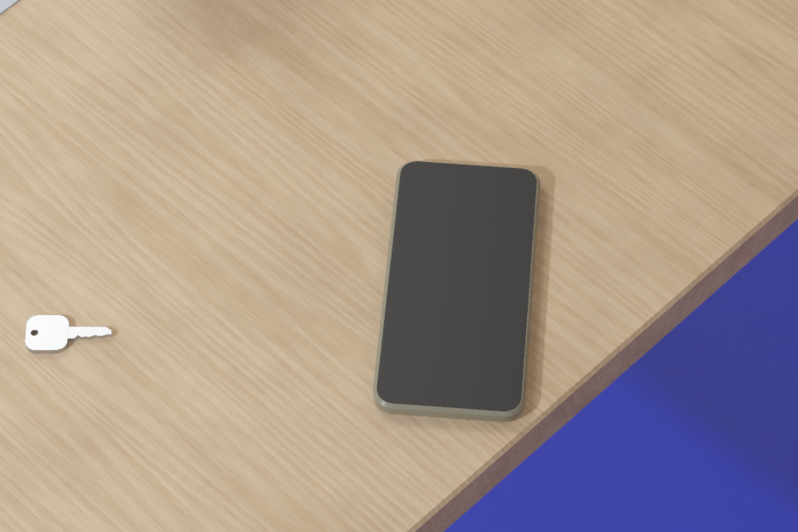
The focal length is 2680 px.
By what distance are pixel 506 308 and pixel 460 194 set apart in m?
0.076

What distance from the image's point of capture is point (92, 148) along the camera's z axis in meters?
1.420

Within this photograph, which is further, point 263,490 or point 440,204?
point 440,204

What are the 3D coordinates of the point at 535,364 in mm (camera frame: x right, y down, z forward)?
(68, 49, 1338)

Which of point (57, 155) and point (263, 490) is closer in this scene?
point (263, 490)

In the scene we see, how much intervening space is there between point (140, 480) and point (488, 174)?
25.0 centimetres

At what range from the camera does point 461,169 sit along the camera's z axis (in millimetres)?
1401

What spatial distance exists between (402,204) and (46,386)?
0.680 feet

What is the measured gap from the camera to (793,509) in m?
2.152

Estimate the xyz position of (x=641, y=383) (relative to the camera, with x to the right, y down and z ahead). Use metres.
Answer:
(0.201, 0.097, 2.224)

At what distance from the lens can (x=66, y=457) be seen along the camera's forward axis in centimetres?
130.6

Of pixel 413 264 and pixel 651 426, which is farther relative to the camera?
pixel 651 426

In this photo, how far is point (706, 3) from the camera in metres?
1.480

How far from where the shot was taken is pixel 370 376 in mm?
1334

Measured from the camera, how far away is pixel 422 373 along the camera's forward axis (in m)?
1.325

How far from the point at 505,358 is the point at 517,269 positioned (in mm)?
55

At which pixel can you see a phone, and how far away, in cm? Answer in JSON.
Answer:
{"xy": [458, 292], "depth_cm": 135.4}

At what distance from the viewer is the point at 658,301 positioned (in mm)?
1361
